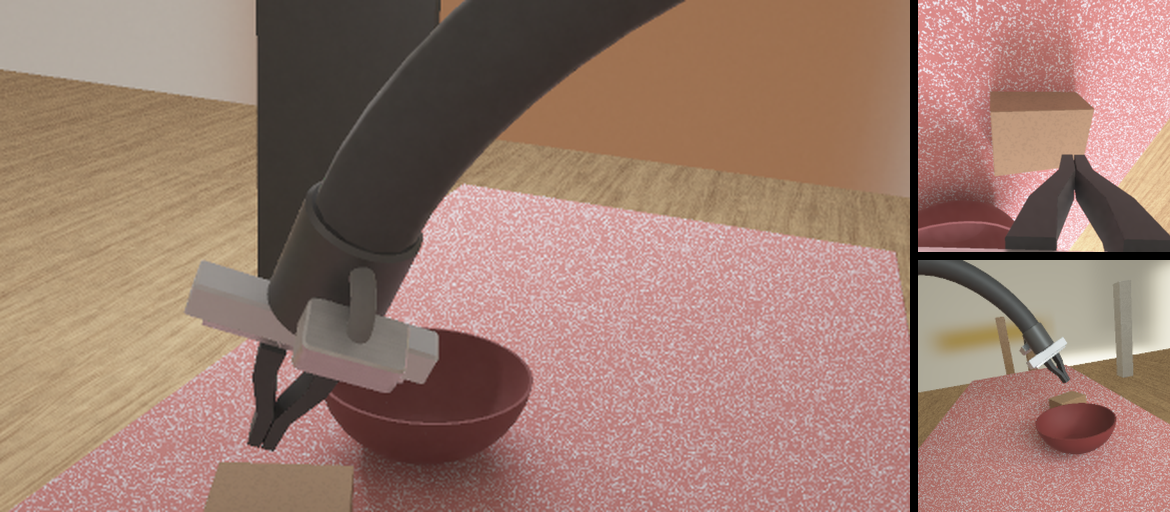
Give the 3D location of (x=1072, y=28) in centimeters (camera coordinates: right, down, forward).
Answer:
(3.0, -10.0, 19.6)

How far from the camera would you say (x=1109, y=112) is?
25.9 cm

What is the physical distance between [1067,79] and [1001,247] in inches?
10.69

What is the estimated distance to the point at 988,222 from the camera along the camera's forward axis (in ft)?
0.685

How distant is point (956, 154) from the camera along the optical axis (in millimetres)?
236

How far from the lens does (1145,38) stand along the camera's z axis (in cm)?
21.8

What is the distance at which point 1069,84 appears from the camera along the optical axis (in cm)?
22.5

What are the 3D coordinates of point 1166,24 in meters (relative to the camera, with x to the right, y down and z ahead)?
(0.144, -0.120, 0.216)

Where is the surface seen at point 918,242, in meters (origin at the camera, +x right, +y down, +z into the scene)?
(-0.170, 0.160, 0.280)

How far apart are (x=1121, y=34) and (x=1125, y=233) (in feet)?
0.692

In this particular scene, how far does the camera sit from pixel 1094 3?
0.189 m

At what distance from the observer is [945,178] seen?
24.9 centimetres

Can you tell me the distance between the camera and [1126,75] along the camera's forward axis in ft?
0.776

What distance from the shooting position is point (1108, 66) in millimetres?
225
